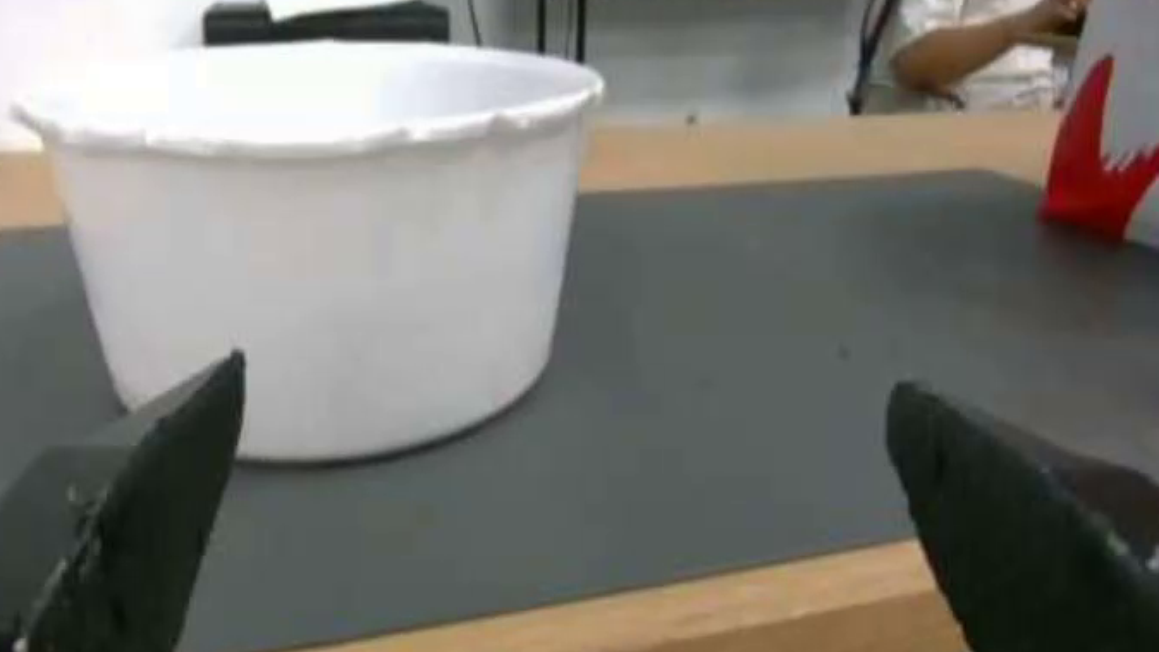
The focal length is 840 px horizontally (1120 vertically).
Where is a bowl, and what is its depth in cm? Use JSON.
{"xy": [318, 252], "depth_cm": 27.4}
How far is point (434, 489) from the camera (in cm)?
30.5
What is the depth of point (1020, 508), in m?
0.10
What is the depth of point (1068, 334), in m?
0.43
